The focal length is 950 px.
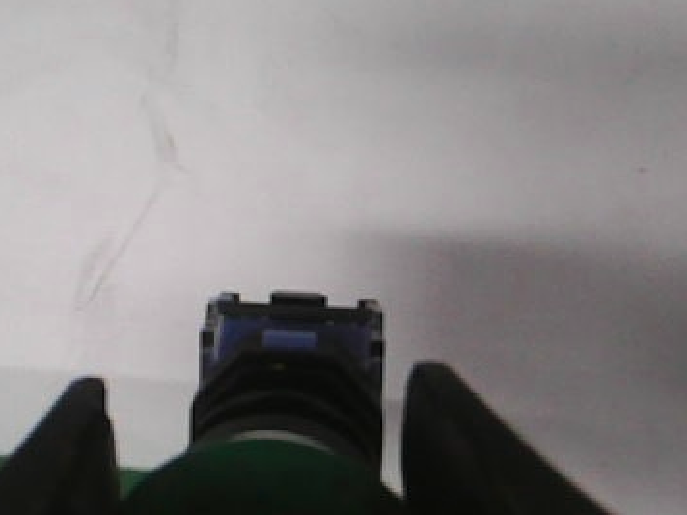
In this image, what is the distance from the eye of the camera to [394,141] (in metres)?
0.247

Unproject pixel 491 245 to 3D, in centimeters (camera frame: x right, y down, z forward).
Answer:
(3.8, -0.3, 25.0)

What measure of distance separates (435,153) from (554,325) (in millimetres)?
53

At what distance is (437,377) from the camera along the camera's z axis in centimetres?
11.2

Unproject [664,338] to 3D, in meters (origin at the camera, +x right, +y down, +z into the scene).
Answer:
(0.080, 0.020, 0.252)

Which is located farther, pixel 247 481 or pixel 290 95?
pixel 290 95

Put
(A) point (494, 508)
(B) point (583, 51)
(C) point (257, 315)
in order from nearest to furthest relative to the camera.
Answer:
(A) point (494, 508) → (C) point (257, 315) → (B) point (583, 51)

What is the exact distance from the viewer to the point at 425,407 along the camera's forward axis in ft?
0.340

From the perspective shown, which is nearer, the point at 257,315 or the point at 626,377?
the point at 257,315

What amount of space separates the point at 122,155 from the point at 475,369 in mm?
109

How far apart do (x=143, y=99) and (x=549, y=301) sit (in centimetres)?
11.8

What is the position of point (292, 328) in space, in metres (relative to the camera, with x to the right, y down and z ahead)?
(-0.008, 0.011, 0.150)

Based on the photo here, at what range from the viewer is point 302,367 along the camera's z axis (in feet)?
0.443

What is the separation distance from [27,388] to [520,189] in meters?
0.141

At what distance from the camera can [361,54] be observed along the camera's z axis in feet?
0.802

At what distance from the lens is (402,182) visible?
0.815ft

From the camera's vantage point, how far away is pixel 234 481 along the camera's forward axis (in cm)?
10.1

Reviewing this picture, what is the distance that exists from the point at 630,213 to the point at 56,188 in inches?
5.87

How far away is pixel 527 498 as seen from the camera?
8.6 centimetres

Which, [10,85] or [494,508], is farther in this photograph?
[10,85]

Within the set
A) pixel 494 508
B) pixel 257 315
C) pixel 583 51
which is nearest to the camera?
pixel 494 508

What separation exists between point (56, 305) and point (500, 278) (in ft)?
0.387

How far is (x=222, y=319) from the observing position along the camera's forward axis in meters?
0.153
